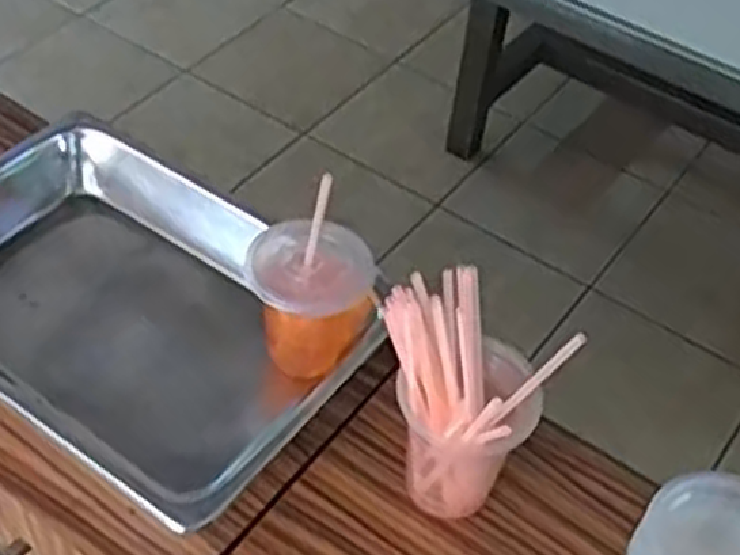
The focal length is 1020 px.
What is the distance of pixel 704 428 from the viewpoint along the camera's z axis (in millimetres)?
1496

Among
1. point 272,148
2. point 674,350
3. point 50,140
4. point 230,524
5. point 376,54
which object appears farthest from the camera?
point 376,54

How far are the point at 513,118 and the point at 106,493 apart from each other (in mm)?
1368

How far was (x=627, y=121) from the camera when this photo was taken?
1.963m

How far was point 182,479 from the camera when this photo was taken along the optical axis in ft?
2.471

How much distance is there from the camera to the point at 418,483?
707 millimetres

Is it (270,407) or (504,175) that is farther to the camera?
(504,175)

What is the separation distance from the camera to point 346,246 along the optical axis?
0.747 m

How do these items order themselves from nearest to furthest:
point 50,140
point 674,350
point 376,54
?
point 50,140, point 674,350, point 376,54

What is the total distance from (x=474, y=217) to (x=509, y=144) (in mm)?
187

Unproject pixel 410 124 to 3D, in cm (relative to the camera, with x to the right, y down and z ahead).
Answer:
(7.3, -27.6, 185.3)

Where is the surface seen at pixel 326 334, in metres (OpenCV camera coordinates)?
(-0.033, 0.044, 0.781)

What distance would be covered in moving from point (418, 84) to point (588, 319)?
56.1cm

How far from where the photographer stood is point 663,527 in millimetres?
589

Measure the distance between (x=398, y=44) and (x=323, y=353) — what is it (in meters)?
1.401

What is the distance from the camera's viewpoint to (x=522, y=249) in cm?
178.4

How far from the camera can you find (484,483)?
0.699 m

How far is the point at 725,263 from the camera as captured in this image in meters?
1.727

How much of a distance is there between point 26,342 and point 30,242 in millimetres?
100

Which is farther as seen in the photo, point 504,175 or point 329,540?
point 504,175

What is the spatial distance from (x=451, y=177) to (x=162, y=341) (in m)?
1.130

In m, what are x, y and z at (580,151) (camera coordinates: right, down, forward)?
(0.385, -0.232, 1.905)

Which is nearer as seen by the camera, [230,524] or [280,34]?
[230,524]
